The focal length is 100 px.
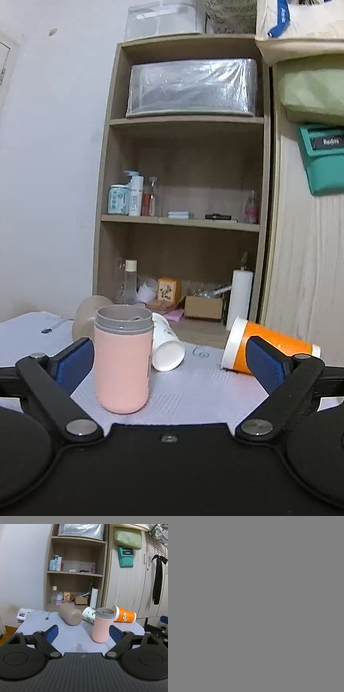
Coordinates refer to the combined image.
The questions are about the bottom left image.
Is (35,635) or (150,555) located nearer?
(35,635)

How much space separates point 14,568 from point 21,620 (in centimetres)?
67.0

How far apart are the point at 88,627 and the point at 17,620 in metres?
0.81

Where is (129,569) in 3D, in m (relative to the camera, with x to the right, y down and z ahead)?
(0.394, -0.325, 0.713)

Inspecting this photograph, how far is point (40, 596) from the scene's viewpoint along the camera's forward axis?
1.09m

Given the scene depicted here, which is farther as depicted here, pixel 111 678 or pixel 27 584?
pixel 27 584

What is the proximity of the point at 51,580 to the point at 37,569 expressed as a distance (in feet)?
0.96

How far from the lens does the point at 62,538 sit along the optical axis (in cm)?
61.8

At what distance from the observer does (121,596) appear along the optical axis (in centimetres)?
78.8

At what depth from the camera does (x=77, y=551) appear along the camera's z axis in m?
0.92

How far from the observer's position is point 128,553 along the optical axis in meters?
0.62

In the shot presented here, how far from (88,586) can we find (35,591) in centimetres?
65.2

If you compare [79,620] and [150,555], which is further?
[150,555]

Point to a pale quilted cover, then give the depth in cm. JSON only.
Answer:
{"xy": [71, 635], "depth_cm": 34.9}

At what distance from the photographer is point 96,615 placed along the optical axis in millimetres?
299

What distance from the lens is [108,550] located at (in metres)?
0.69

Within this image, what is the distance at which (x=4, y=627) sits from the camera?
1.13 metres

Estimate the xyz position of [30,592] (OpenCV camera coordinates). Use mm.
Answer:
(-674, -188, 1055)

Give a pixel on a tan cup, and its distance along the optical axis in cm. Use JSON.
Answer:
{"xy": [71, 615], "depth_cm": 38.3}

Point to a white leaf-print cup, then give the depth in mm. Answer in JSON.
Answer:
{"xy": [89, 615], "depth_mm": 433}

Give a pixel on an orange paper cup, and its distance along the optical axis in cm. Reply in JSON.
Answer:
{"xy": [124, 616], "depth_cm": 45.8}

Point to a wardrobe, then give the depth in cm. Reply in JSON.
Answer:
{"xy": [139, 582], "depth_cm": 76.5}
